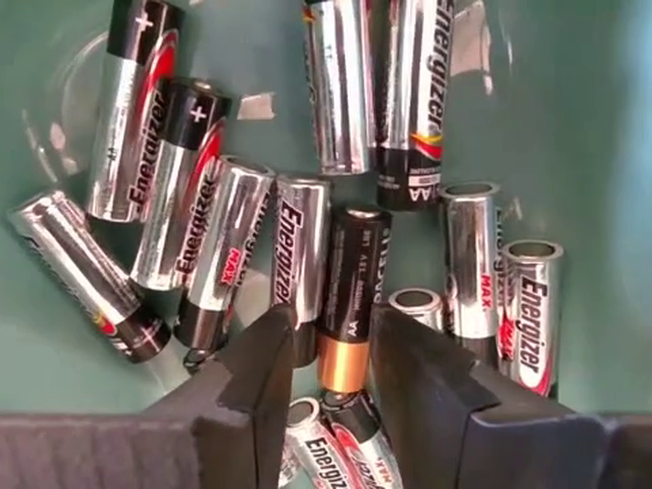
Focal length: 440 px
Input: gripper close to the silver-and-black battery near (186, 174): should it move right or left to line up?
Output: left
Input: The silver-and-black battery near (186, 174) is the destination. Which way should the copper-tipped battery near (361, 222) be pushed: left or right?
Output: left
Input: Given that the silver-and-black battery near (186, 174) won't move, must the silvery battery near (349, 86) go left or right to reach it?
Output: left
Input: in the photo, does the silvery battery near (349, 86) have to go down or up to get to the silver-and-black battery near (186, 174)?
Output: down
